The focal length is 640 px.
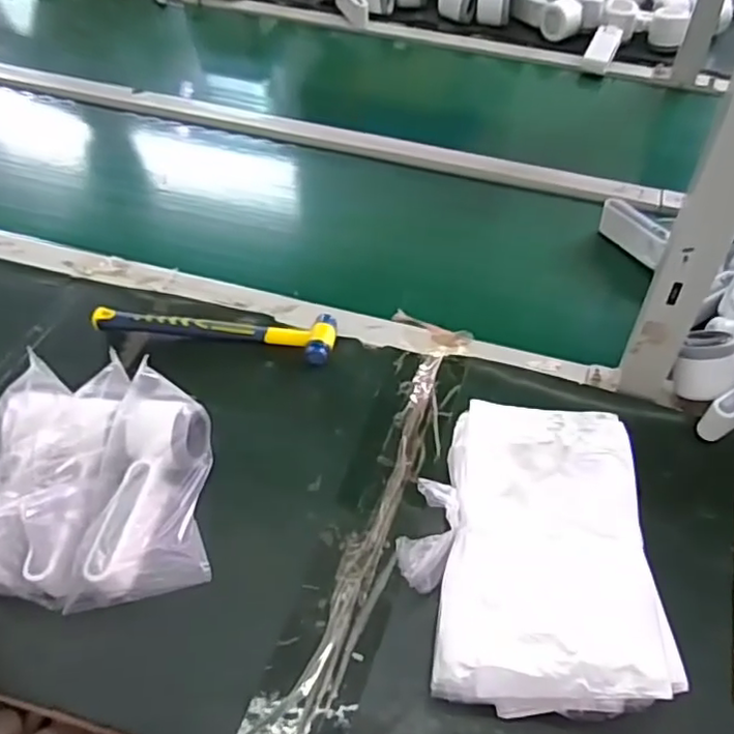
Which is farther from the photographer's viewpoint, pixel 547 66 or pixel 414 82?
pixel 414 82

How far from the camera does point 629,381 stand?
595 mm

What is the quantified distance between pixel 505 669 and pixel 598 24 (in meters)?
1.084

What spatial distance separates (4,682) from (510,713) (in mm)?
472

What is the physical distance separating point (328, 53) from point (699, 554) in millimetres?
1843

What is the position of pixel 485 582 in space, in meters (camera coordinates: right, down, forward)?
(0.086, 0.157, 0.448)

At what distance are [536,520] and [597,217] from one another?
48.4cm

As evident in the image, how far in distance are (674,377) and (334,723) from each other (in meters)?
0.435

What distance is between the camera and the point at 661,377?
0.577 meters

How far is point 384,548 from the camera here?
20.48 inches

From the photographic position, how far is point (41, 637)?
626mm

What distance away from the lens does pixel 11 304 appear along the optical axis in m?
0.746

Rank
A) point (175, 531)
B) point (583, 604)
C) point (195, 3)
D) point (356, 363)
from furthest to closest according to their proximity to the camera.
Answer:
point (195, 3) → point (356, 363) → point (175, 531) → point (583, 604)

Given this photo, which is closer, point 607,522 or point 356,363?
point 607,522

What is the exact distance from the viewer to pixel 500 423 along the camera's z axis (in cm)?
52.5

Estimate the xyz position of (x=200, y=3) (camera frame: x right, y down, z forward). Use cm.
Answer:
(-28.8, -63.9, 125.1)

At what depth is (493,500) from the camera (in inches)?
19.28

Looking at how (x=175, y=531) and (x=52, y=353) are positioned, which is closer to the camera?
(x=175, y=531)

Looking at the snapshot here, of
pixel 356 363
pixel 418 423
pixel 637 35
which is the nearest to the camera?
pixel 418 423

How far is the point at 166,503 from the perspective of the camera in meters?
0.555

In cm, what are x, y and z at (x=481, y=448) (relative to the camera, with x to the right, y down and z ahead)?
(9.5, 6.7, 51.5)

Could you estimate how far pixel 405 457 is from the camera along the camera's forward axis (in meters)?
0.580
